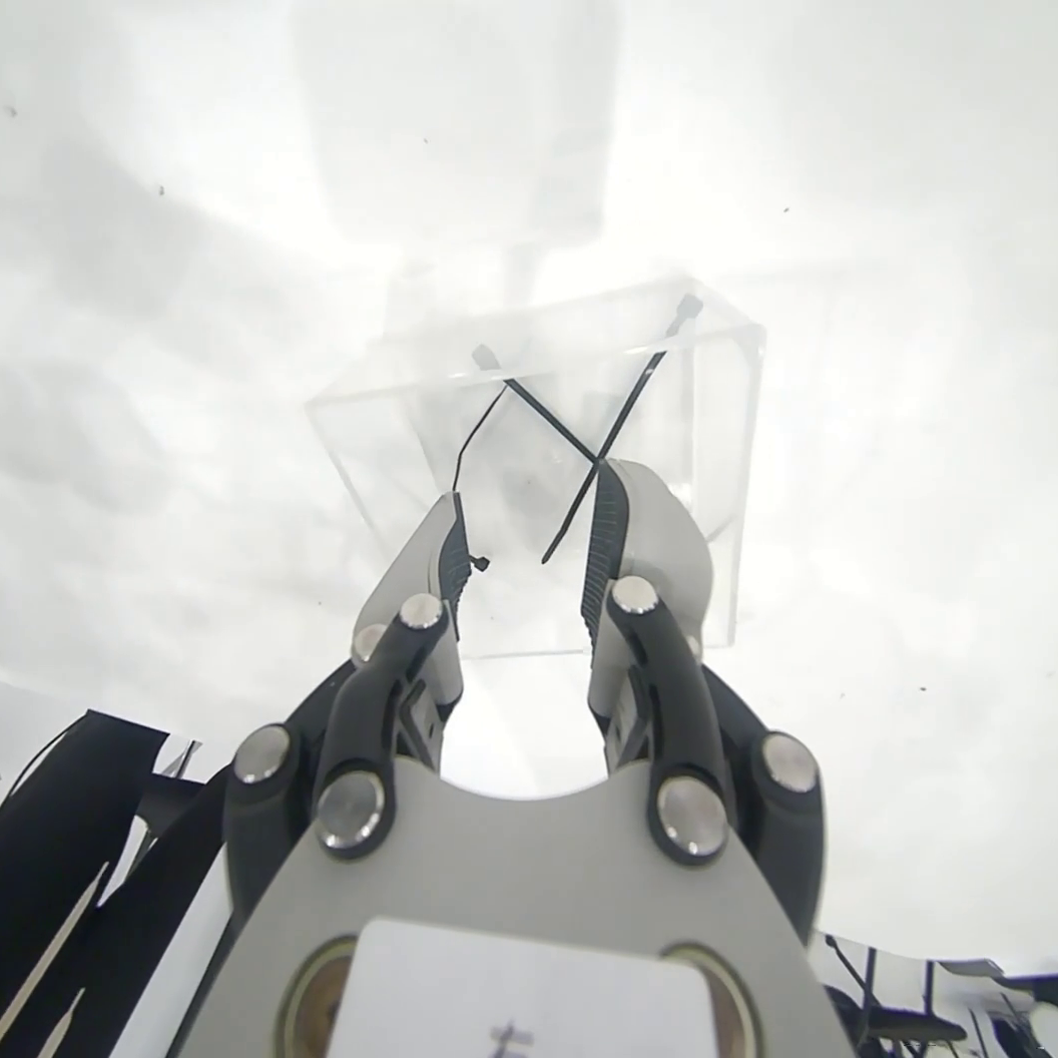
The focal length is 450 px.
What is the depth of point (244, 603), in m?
0.20
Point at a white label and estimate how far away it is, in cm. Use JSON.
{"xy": [427, 990], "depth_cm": 4.7}
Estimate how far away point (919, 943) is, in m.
0.40
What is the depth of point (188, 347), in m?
0.13
